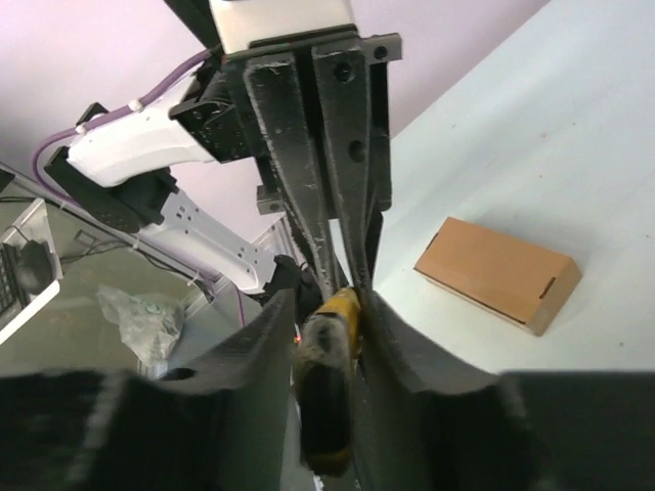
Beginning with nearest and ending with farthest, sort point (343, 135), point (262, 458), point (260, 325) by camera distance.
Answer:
point (262, 458) < point (260, 325) < point (343, 135)

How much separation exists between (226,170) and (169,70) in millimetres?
226

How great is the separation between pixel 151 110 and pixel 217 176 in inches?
20.89

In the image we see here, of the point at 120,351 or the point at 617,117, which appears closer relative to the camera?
the point at 617,117

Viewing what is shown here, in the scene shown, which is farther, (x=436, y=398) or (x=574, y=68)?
(x=574, y=68)

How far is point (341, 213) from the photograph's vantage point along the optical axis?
0.194 metres

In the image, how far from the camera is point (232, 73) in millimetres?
176

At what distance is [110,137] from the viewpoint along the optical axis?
379 millimetres

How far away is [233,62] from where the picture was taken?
0.573 ft

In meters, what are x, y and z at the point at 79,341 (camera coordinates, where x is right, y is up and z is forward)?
(-0.537, -0.199, 0.841)

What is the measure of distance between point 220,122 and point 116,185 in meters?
0.221

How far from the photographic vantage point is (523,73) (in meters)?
0.716

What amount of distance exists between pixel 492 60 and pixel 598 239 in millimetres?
471

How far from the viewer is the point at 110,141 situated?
381 mm

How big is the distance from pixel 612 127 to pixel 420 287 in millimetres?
350

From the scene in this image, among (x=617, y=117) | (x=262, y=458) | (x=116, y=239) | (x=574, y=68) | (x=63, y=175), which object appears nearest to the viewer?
(x=262, y=458)

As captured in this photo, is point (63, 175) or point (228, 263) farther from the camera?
point (228, 263)

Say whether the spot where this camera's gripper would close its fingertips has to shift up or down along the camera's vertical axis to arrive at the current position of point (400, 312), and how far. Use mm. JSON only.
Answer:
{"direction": "down", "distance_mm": 82}

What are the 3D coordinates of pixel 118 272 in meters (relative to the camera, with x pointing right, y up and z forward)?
(-0.479, -0.056, 0.889)

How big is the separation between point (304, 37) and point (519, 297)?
38.9 cm

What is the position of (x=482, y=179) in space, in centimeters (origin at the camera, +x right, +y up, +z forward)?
(24.5, 11.1, 64.9)

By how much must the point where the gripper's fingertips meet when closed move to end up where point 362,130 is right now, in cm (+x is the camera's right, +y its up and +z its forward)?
(1.5, 7.1, 3.5)

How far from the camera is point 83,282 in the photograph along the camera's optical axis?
0.849 m

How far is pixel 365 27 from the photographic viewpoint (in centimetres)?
75.5

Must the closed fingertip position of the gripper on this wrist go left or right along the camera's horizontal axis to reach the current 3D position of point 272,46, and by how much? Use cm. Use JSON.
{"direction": "left", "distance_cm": 2.5}

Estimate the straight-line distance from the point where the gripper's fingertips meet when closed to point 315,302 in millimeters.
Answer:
536

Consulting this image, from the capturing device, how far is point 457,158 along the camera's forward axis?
70.9 cm
